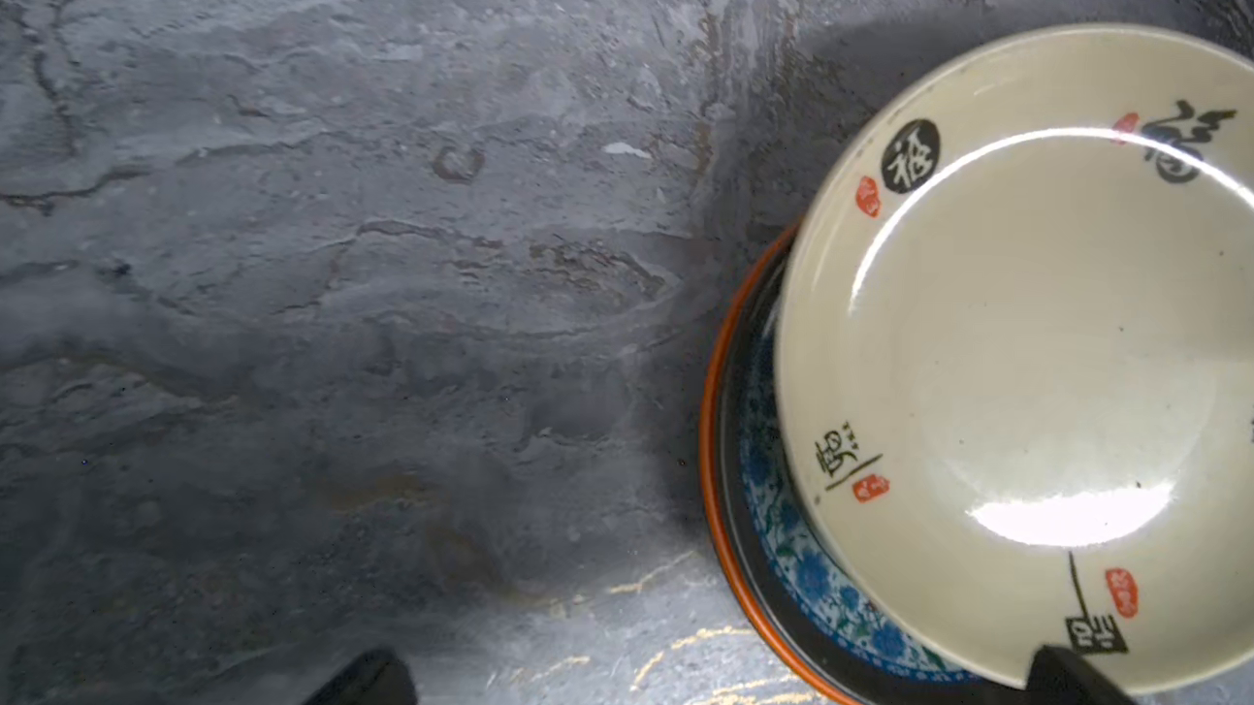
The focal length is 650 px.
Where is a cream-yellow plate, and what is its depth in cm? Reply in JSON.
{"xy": [1096, 359], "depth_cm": 18.1}
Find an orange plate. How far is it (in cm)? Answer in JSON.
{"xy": [708, 422], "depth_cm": 17.9}
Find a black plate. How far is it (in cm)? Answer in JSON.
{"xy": [902, 688], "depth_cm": 18.3}
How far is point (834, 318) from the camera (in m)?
0.17
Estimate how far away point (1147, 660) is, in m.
0.16
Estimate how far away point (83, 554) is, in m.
0.17
